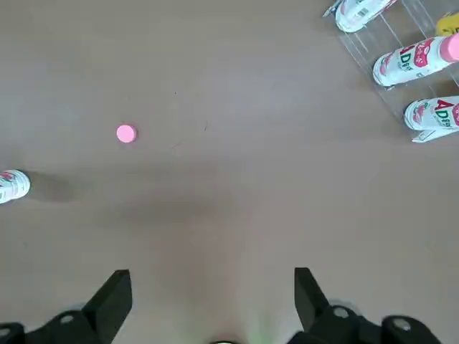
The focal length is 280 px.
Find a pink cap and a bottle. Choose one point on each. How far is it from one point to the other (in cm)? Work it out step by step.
Pink cap: at (125, 132), depth ~ 60.9 cm
Bottle: at (13, 185), depth ~ 58.8 cm
Offset across the image ~ 25.9 cm
Depth offset = 60.9 - 58.8 = 2.1 cm
Straight-line distance = sqrt(offset across the image**2 + depth offset**2) = sqrt(25.9**2 + 2.1**2) = 26.0 cm
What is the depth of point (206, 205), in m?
0.649
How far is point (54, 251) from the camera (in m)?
0.671
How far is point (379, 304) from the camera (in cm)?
69.3
